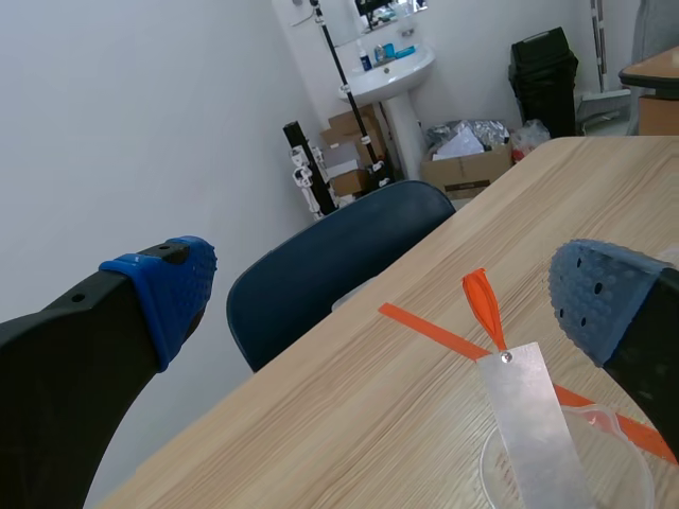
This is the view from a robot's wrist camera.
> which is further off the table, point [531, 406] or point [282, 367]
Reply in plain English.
It's point [531, 406].
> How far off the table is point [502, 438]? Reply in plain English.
Its height is 82 millimeters.
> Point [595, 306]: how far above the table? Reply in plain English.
Its height is 287 millimeters.
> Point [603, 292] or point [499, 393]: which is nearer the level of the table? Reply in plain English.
Point [499, 393] is lower.
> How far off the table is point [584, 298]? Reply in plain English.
Its height is 287 millimeters.
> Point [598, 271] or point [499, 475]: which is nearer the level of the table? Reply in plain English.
Point [499, 475] is lower.
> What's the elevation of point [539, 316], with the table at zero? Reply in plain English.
It's 0 millimeters up.
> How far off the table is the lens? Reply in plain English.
It's 360 millimeters up.
